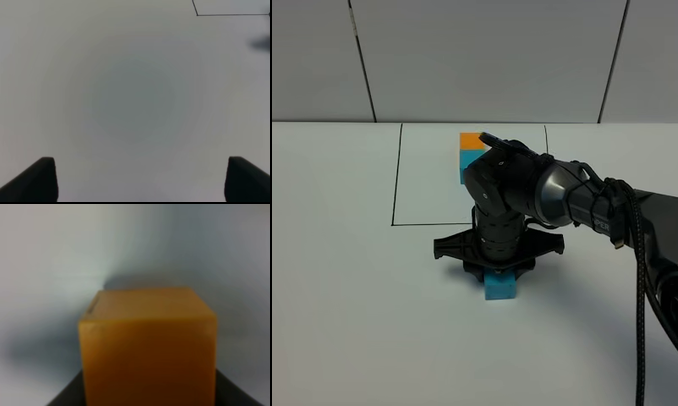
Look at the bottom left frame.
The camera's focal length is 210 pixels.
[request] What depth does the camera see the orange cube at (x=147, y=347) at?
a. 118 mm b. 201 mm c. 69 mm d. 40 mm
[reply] c
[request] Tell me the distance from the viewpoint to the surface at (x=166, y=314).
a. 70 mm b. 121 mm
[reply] a
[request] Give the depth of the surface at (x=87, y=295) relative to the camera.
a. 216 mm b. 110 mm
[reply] b
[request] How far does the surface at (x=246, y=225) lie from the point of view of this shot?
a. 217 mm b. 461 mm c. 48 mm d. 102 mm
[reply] d
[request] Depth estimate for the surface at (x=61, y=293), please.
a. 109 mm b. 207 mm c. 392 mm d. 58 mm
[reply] a
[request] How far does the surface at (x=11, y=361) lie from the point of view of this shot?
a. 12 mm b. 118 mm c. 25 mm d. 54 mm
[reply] b
